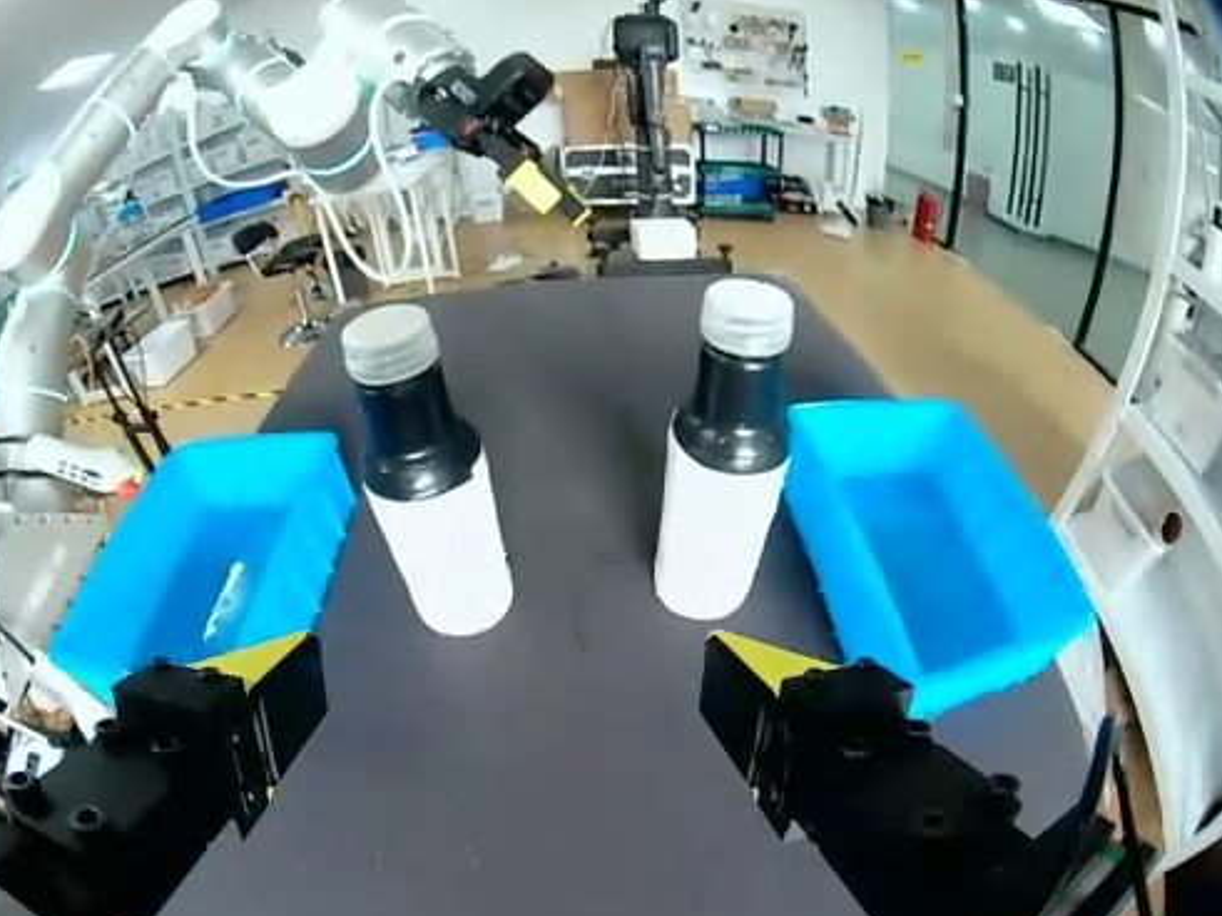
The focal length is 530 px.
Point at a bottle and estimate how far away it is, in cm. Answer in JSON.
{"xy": [424, 466], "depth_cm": 23.0}
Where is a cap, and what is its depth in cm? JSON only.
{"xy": [745, 322], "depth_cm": 19.4}
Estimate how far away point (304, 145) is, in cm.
43.8
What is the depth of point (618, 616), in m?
0.32
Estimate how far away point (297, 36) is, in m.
3.09
